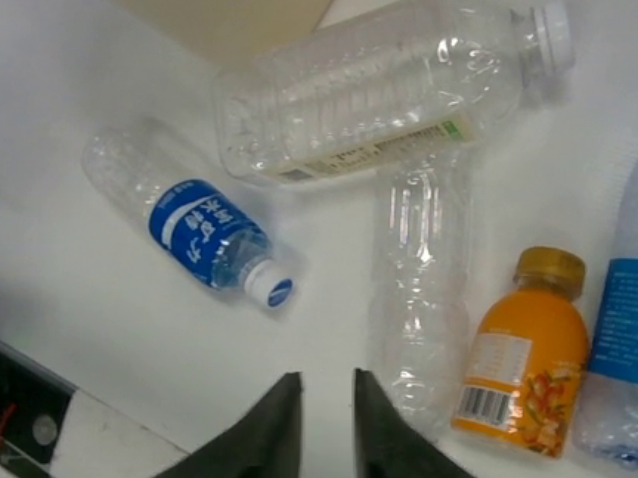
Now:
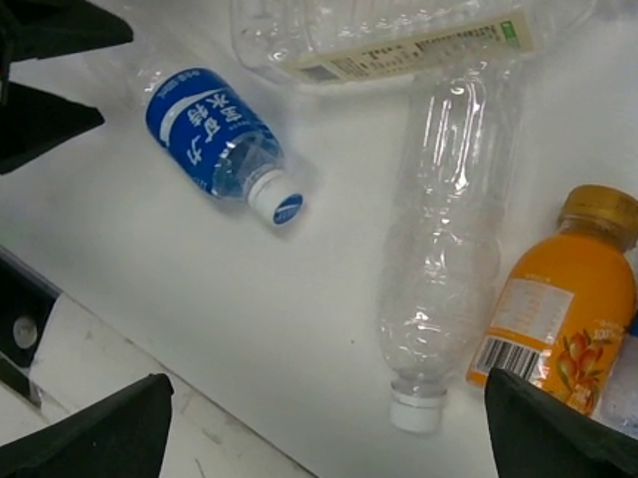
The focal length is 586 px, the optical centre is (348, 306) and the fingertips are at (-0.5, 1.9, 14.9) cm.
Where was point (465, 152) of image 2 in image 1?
[426, 231]
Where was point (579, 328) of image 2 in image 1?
[540, 369]
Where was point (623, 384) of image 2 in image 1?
[586, 414]
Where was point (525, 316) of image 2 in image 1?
[493, 364]
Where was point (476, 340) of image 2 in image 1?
[456, 390]
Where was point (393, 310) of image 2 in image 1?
[382, 372]
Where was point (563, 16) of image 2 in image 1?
[494, 112]
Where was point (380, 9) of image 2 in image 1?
[342, 118]
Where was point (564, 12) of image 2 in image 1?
[494, 108]
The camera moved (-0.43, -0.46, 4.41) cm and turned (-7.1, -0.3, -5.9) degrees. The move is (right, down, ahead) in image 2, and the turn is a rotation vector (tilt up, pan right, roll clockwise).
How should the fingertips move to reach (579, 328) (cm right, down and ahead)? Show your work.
Match in image 1: (540, 369)
Lens distortion: small
With the camera's turn undone = (540, 369) rotated by (7.1, 0.3, 5.9) degrees = (538, 316)
Shift in x = 538 − 579 = -41 px
Pixels from centre = 538 − 348 = 190 px
Depth = (focal length × move right − pixels from centre × move ahead) ÷ shift = (586 × (-0.43) − 190 × 4.41) ÷ (-41) = (-251.98 − 837.9) ÷ (-41) = -1089.88 ÷ (-41) = 26.6 cm
Right of the camera = (x − centre x) × depth ÷ focal length = (579 − 348) × 26.6 ÷ 586 = 10.5 cm
Down from the camera = (y − centre y) × depth ÷ focal length = (328 − 306) × 26.6 ÷ 586 = 1.0 cm
Offset = (right, down, depth) − fingertips = (10.5, 1.0, 26.6) − (-0.5, 1.9, 14.9) = (11.0, -0.9, 11.7) cm
Between the fingers? no
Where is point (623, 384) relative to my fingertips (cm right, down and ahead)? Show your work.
Match in image 1: (586, 414)
Lens distortion: small
With the camera's turn undone = (586, 414) rotated by (7.1, 0.3, 5.9) degrees = (577, 364)
Shift in x = 577 − 623 = -46 px
Pixels from centre = 577 − 348 = 229 px
Depth = (focal length × move right − pixels from centre × move ahead) ÷ shift = (586 × (-0.43) − 229 × 4.41) ÷ (-46) = (-251.98 − 1009.89) ÷ (-46) = -1261.87 ÷ (-46) = 27.4 cm
Right of the camera ≈ 13.0 cm
Down from the camera ≈ 3.7 cm
Offset = (right, down, depth) − fingertips = (13.0, 3.7, 27.4) − (-0.5, 1.9, 14.9) = (13.5, 1.8, 12.5) cm
Between the fingers? no
